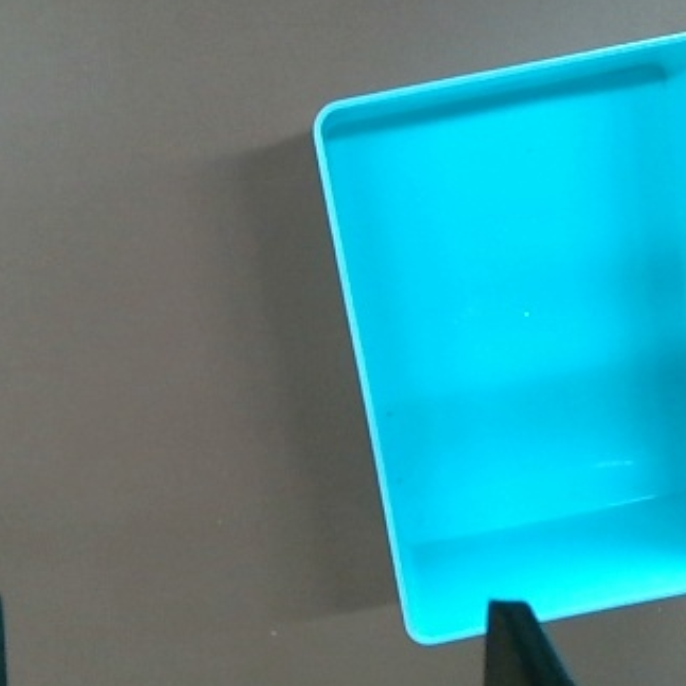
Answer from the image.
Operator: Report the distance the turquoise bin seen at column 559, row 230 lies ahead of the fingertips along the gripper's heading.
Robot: 38.3 cm
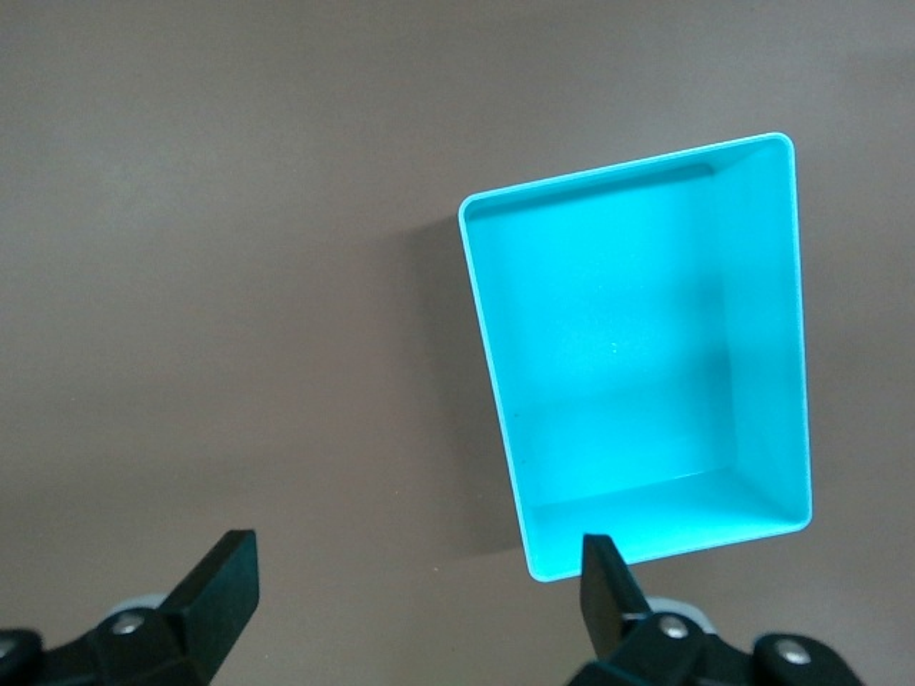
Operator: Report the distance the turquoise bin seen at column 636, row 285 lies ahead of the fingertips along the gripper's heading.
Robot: 35.0 cm
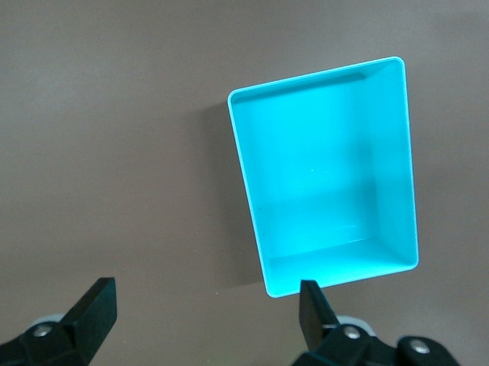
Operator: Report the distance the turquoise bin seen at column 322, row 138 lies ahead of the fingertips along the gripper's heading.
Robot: 37.8 cm
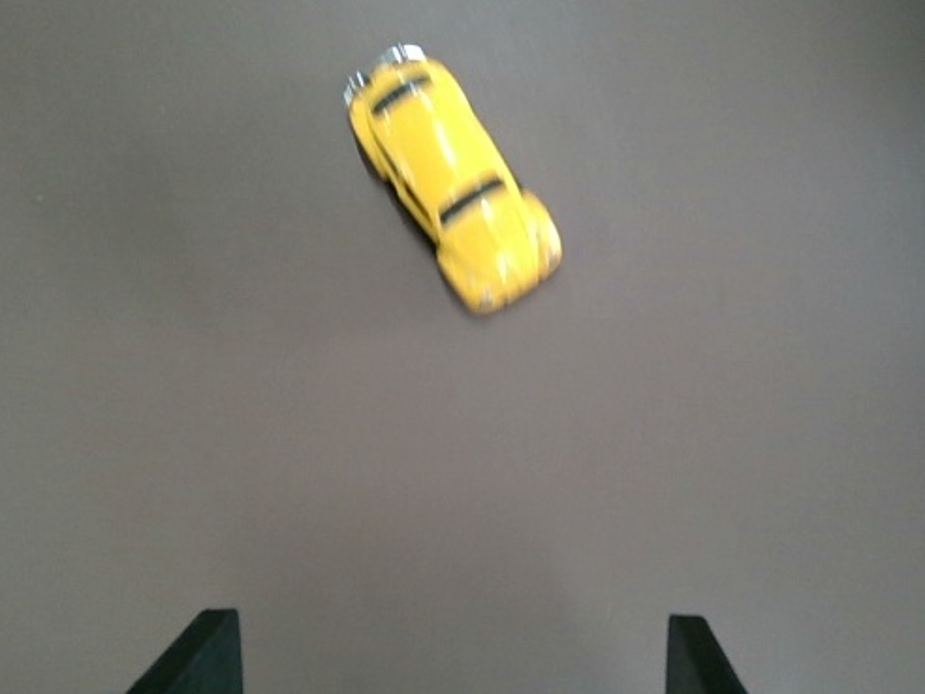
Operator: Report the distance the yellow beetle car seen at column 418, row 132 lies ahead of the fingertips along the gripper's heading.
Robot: 13.5 cm
